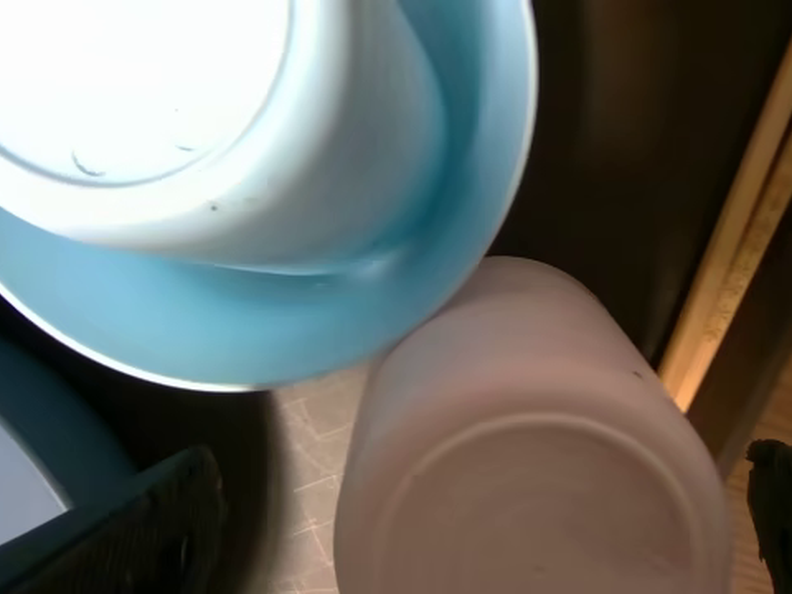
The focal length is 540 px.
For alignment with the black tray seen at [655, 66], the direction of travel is right.
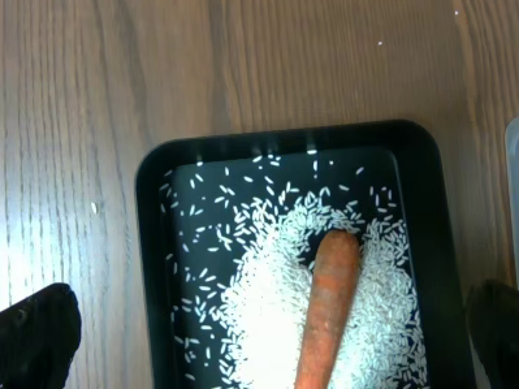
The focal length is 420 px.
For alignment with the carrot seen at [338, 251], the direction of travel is right.
